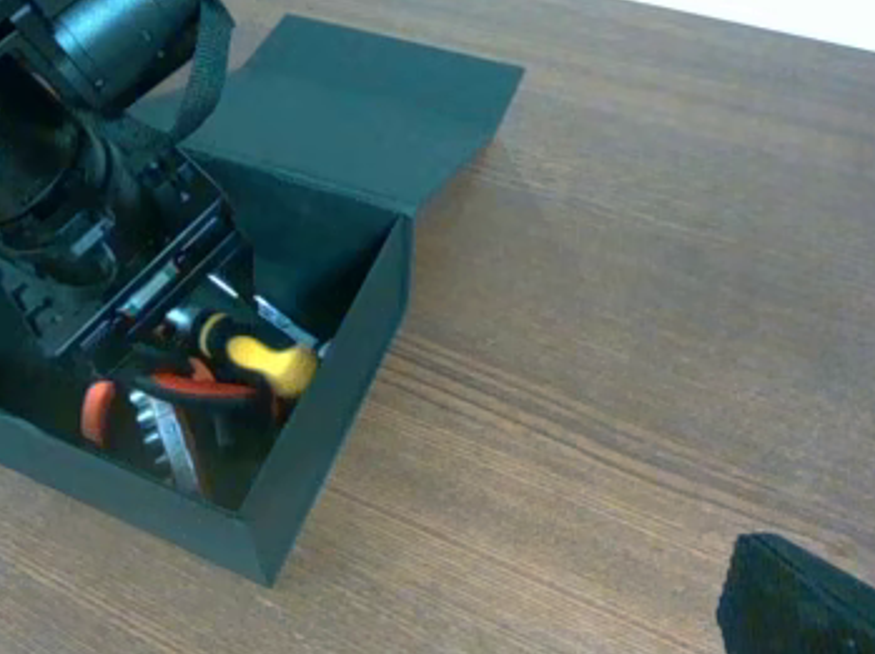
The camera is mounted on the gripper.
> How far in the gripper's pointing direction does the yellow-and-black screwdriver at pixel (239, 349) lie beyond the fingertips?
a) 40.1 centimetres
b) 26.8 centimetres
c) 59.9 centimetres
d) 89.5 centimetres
b
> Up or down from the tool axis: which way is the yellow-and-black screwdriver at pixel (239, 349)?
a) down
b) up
a
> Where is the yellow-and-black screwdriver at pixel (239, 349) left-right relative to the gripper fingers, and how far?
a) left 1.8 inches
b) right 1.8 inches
a
